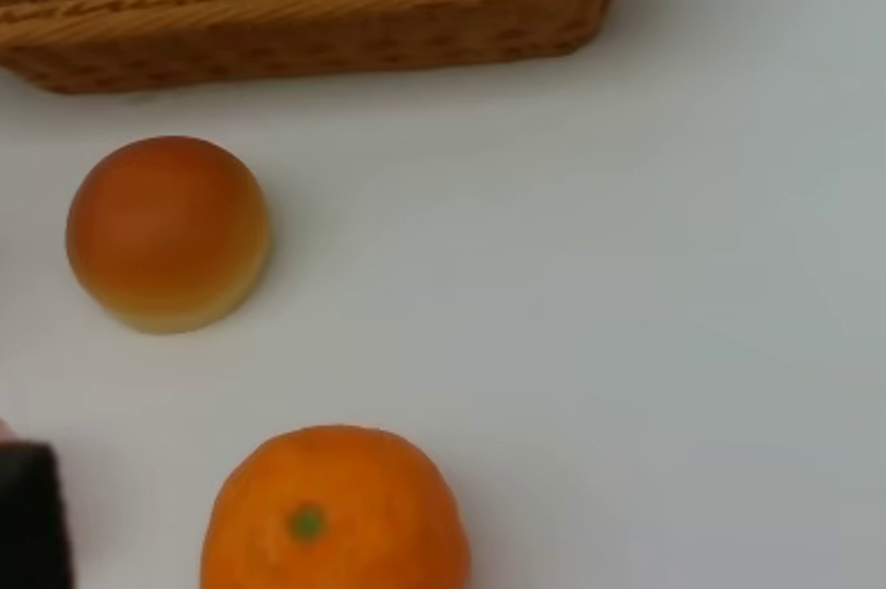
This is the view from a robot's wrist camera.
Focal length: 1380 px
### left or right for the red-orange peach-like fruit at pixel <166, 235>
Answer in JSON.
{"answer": "left"}

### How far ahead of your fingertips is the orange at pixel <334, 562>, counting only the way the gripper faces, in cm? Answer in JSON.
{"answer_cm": 18.9}

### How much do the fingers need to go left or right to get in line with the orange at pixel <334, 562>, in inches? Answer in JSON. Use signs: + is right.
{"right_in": -2.2}

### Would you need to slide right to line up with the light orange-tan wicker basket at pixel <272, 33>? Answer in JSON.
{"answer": false}

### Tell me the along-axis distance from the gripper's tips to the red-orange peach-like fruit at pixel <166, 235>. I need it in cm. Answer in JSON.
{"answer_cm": 30.5}

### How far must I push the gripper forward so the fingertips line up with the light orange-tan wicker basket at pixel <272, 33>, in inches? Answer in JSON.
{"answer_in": 15.6}

